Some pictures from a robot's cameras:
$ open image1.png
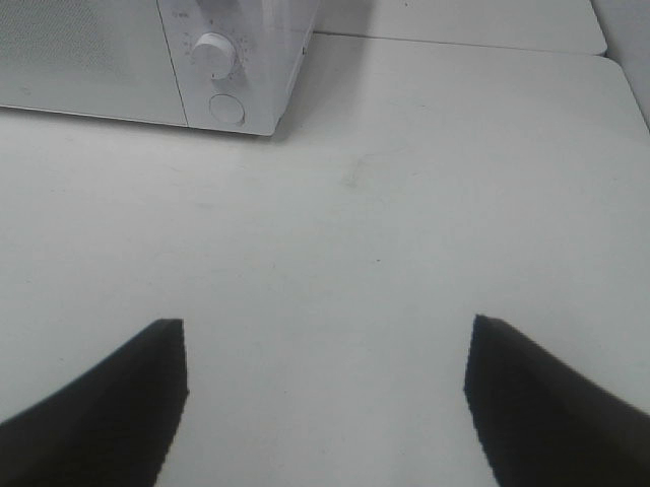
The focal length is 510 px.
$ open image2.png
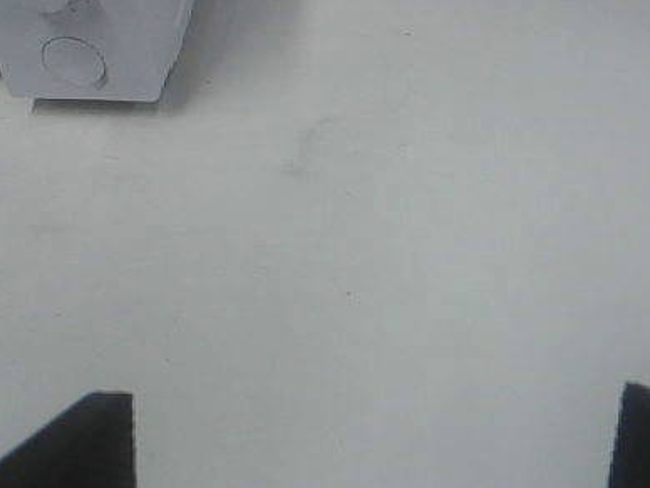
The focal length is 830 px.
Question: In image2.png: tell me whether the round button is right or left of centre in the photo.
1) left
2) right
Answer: 1

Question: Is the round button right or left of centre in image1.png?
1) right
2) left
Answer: 2

